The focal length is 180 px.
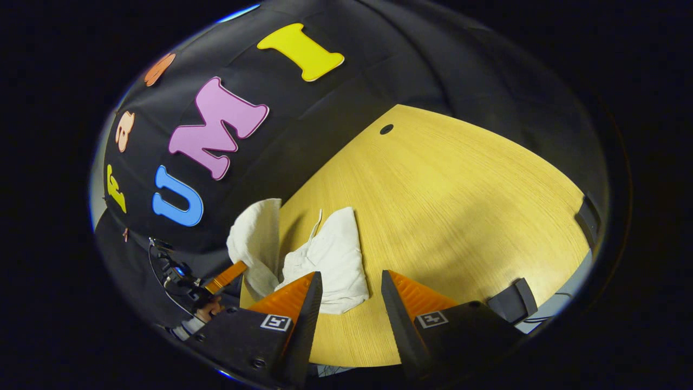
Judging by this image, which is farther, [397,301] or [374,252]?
[374,252]

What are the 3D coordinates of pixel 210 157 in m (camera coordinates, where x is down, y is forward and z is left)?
(-0.181, 0.484, 0.520)

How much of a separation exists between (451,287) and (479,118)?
645mm

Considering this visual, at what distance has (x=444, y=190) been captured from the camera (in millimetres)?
257

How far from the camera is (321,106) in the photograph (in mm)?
540

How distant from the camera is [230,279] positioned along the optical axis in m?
0.291

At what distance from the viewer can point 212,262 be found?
804mm

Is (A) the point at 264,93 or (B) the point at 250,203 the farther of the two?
(B) the point at 250,203

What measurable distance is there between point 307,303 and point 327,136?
25.47 inches

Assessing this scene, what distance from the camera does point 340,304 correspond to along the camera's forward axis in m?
0.245

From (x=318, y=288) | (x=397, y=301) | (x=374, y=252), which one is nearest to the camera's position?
(x=397, y=301)

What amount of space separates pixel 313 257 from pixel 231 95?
2.069 feet

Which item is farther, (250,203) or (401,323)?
(250,203)

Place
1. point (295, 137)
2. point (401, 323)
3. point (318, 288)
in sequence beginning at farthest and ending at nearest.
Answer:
point (295, 137), point (318, 288), point (401, 323)

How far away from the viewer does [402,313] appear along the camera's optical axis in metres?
0.077

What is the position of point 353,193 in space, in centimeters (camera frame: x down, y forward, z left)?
(-1.9, 44.3, -1.4)

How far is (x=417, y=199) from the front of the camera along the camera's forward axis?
0.288 meters

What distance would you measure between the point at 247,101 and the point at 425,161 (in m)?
0.586

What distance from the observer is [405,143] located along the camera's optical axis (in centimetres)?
41.7

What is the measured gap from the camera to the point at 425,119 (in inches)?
16.43

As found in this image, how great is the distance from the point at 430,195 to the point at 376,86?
56.0 cm

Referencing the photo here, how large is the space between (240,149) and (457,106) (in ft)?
2.776

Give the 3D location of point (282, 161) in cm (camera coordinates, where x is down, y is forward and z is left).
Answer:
(-16.9, 63.2, 25.7)
